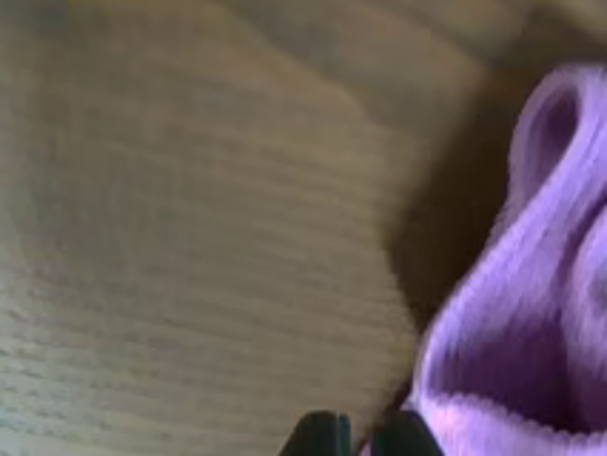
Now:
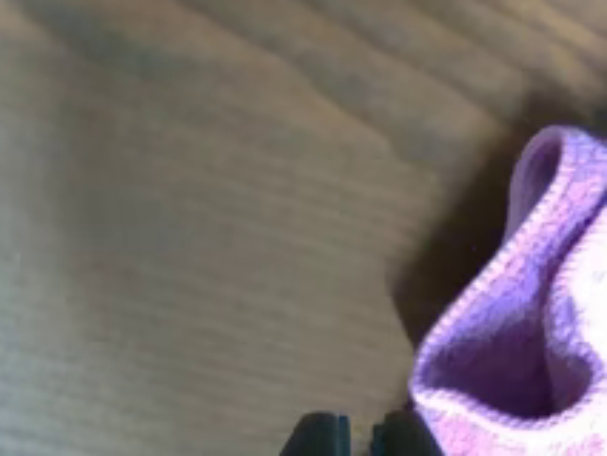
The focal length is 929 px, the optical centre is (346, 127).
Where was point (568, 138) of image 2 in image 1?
[585, 87]
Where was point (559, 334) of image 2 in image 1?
[568, 334]
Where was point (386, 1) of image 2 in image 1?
out of view
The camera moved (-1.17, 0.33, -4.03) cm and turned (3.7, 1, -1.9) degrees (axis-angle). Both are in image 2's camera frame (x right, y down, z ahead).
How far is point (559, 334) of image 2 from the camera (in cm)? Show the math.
Match in image 1: (568, 334)
Lens distortion: small
With the camera's turn undone = (568, 334) rotated by (-3.7, -1, 1.9) degrees = (546, 404)
Shift in y = 404 − 334 = 70 px
Pixels from centre = 404 − 127 = 277 px
Depth = (focal length × move down − pixels from centre × move ahead) ÷ shift = (929 × 0.33 − 277 × (-4.03)) ÷ 70 = (306.57 − (-1116.31)) ÷ 70 = 1422.88 ÷ 70 = 20.3 cm
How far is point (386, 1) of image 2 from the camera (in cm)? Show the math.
Match in image 1: out of view, so can't triangulate
Estimated depth ≈ 23.7 cm
